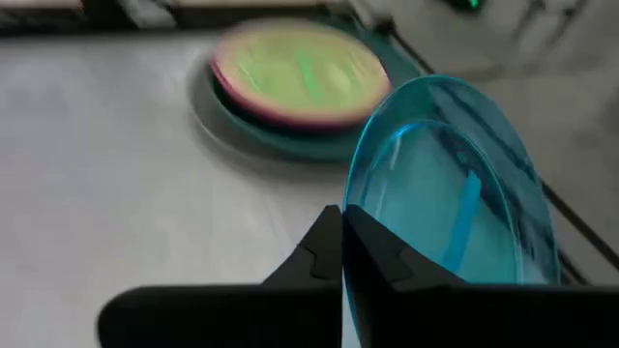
**Which is the closer of the two, the surface at (529, 19) or the surface at (165, 229)? Tell me briefly.**
Looks like the surface at (165, 229).

**Determine whether the surface at (230, 82) is positioned at a distance of less than 20 centimeters from the camera. Write 1 for yes and 0 for no.**
0

**Which is the far one, the surface at (49, 233) or the surface at (583, 96)? Tell me briefly.**
Farther: the surface at (583, 96)

